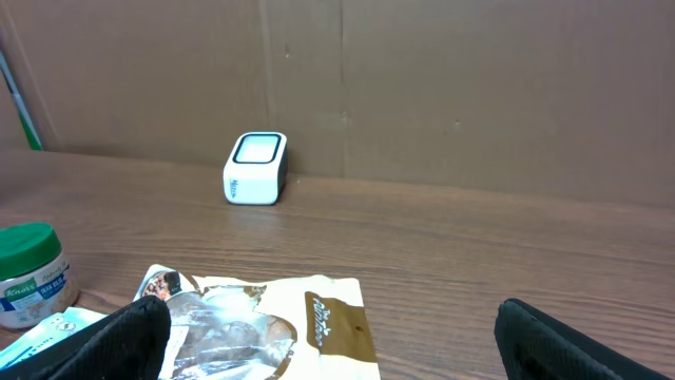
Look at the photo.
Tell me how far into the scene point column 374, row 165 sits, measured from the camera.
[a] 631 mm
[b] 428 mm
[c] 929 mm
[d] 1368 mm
a
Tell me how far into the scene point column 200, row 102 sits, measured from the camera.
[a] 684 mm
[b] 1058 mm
a
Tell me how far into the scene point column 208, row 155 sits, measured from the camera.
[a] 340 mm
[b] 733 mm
b
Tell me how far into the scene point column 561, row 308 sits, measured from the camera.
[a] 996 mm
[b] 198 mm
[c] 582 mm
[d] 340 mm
d
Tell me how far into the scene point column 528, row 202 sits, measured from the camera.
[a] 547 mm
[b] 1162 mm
a
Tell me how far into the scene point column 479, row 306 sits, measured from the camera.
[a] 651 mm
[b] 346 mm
b
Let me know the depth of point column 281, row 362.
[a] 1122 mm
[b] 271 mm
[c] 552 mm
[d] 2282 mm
b
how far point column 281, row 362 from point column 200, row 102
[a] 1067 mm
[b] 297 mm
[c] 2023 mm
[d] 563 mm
d
